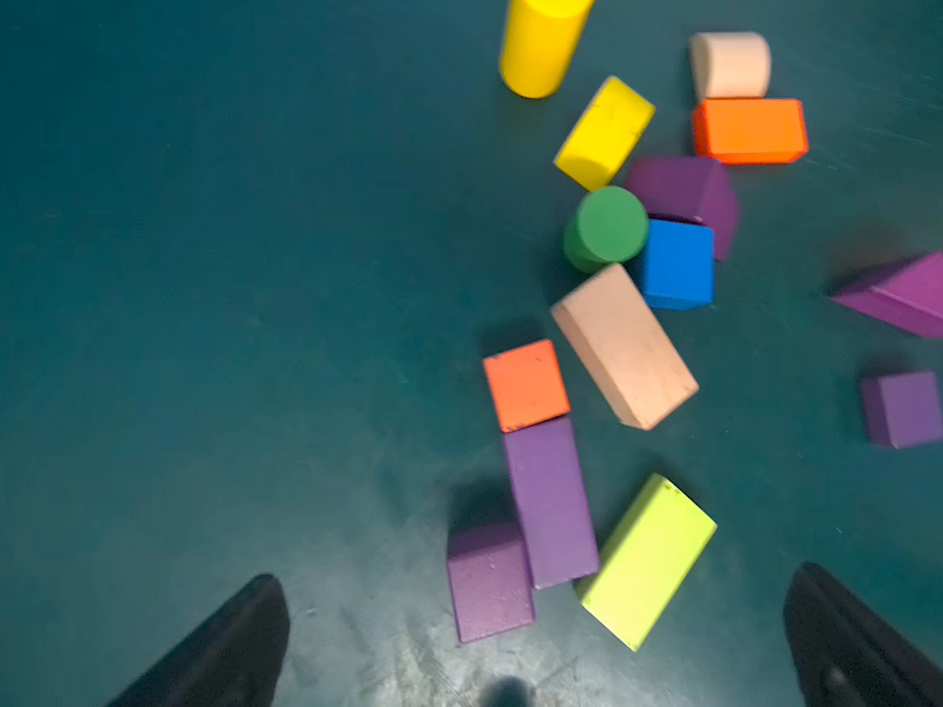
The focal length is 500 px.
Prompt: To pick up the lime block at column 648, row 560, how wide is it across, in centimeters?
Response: 3.4

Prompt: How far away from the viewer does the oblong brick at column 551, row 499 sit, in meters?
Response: 0.205

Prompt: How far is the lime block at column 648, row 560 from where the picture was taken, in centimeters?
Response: 20.9

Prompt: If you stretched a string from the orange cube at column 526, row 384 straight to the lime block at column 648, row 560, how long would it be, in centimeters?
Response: 8.4

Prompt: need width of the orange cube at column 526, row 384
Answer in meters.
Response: 0.030

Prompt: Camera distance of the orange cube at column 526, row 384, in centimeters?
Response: 21.0

